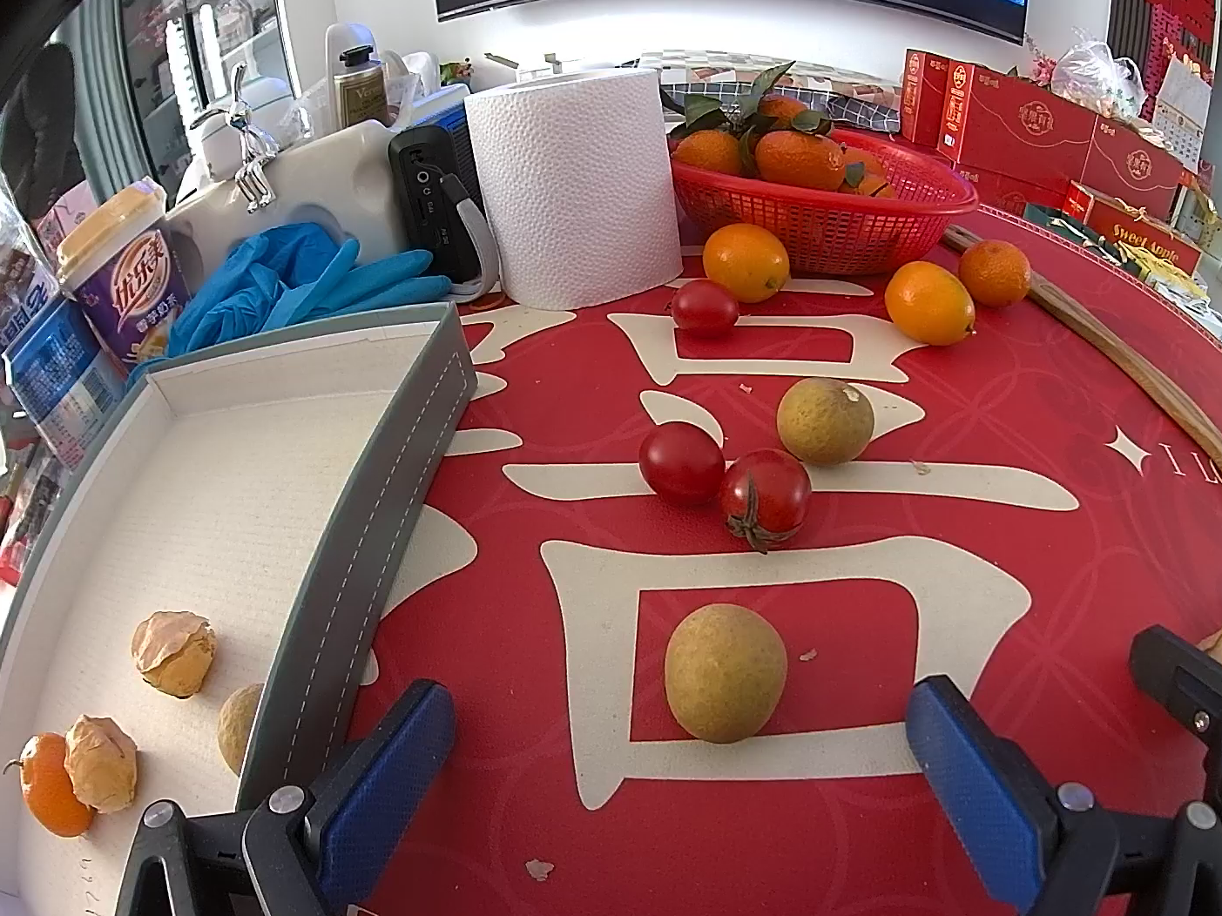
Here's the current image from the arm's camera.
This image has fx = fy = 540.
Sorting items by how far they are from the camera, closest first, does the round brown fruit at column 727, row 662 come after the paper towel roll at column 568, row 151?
No
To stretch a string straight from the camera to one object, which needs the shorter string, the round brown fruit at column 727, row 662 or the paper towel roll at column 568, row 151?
The round brown fruit
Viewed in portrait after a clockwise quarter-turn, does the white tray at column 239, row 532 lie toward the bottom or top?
Top
